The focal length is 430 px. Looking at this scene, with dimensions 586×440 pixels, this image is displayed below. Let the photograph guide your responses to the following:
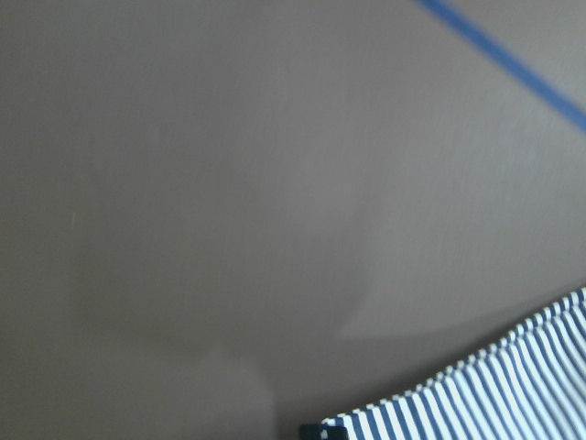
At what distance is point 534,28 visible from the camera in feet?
0.76

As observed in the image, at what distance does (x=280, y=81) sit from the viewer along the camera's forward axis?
210 millimetres

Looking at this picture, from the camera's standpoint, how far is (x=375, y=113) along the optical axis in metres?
0.21

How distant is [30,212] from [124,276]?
0.05 meters

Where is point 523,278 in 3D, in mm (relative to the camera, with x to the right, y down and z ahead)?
(118, 29, 219)

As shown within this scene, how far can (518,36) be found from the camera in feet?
0.75

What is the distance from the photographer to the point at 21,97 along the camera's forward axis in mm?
195

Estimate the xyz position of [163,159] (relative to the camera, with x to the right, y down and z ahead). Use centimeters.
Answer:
(-6.1, -3.0, 20.0)

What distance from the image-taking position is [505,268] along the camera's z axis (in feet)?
0.71

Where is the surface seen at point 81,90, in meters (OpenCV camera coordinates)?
(-0.098, -0.062, 0.198)

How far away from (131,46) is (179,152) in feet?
0.18

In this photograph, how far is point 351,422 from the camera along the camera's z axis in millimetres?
196

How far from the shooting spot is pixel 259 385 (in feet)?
0.64

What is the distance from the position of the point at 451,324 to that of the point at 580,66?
0.517ft

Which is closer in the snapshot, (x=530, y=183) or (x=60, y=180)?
(x=60, y=180)

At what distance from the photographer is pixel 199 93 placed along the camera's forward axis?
8.09 inches

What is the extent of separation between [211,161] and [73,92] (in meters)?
0.07

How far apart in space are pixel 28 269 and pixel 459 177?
0.683 ft

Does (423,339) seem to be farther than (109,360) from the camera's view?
Yes

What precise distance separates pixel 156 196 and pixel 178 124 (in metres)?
0.04
